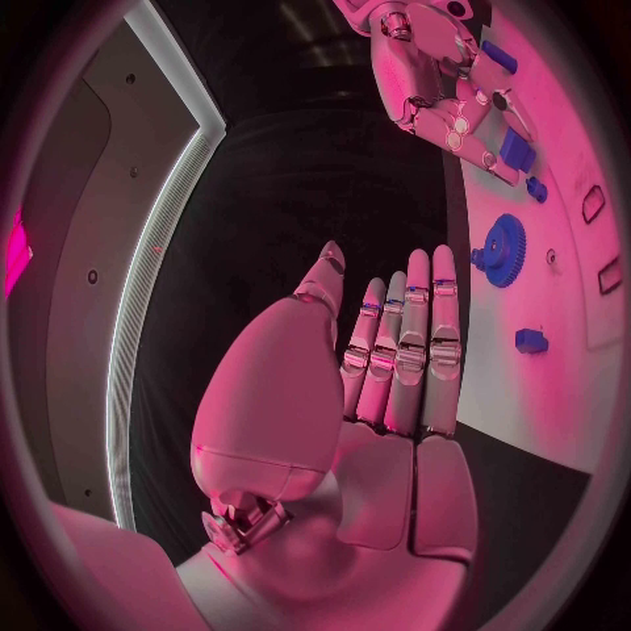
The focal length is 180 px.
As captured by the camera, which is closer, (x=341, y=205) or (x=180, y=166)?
(x=341, y=205)

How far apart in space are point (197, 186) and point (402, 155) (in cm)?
148.0

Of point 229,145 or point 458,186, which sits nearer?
point 458,186

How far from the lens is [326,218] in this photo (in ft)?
2.309

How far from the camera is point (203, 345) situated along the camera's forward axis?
0.779 meters

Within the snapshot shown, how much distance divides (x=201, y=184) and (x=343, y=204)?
1.203 metres

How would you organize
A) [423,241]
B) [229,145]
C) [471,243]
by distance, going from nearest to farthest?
[471,243] < [423,241] < [229,145]

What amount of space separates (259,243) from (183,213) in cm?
94.6

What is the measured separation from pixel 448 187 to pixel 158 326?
5.115 ft

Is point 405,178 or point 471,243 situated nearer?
point 471,243

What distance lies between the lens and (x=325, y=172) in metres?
0.751

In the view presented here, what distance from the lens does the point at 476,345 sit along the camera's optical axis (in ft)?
0.538

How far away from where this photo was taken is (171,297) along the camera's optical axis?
0.926m

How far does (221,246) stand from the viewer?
860 millimetres

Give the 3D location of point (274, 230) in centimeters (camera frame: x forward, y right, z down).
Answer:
(77.0, -20.3, -31.1)

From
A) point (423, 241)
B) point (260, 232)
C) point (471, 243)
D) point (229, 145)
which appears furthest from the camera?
point (229, 145)

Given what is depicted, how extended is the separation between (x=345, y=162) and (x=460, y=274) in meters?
0.730

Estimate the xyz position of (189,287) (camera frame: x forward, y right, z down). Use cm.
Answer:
(88.3, -75.3, -13.1)

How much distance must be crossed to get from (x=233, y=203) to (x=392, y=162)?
87.8 centimetres

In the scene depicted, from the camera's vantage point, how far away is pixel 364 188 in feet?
2.219

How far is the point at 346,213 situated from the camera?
2.239 feet

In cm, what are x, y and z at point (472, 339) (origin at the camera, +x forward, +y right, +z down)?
(17.4, 19.6, 2.5)

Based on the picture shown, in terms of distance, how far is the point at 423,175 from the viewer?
0.599m
